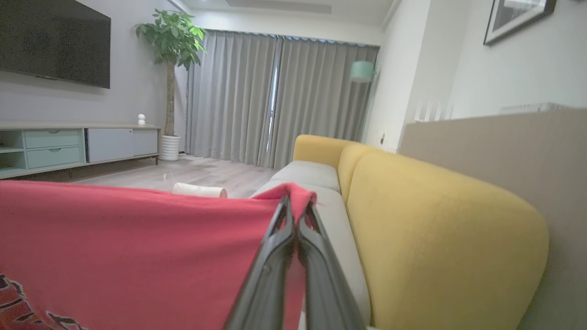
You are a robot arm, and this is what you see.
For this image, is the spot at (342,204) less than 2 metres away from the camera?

Yes.

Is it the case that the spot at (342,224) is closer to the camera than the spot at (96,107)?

Yes.

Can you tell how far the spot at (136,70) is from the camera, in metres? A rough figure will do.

2.7 metres.

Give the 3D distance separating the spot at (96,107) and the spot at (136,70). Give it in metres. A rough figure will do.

0.7 metres.

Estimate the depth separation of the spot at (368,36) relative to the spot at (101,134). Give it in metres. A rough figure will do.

1.1 metres.

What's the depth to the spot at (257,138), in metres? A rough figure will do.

3.8 metres.

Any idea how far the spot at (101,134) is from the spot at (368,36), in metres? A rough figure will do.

3.5 metres.

